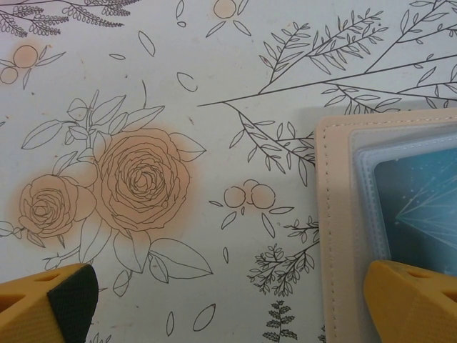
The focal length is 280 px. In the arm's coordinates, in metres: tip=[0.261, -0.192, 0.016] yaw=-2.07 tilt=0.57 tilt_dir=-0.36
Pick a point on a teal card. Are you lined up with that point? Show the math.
Teal card: at (421, 206)
Spot straight below the gripper: (234, 268)
Offset right in the picture ≈ 0.063 m
Offset up in the picture ≈ 0.022 m
Picture right, in the arm's axes = (cos(yaw), sin(yaw)) = (cos(-2.07), sin(-2.07)) = (-0.479, -0.878)
Picture up, in the arm's axes = (-sin(yaw), cos(yaw)) = (0.878, -0.479)
Move = offset right · picture right + offset up · picture up = 0.063 · (-0.479, -0.878) + 0.022 · (0.878, -0.479) = (-0.011, -0.066) m
Target = tip + move = (0.261, -0.192) + (-0.011, -0.066) = (0.250, -0.258) m
Length of the move = √((-0.011)² + (-0.066)²) = 0.067 m
Lined up (within 0.02 m)? 0.067 ≥ 0.02, so no
